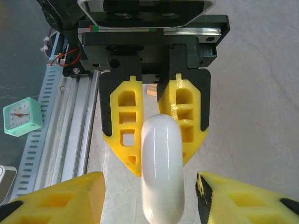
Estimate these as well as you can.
Operator: To point the jaws dead-on at the glossy white pebble-shaped charging case near (161, 163), how much should they move horizontally and vertically in the end effector's frame? Answer in meters.
Robot: 0.01 m to the right, then 0.01 m up
Operator: depth from camera for the glossy white pebble-shaped charging case near (161, 163)
Answer in meters.
Robot: 0.09 m
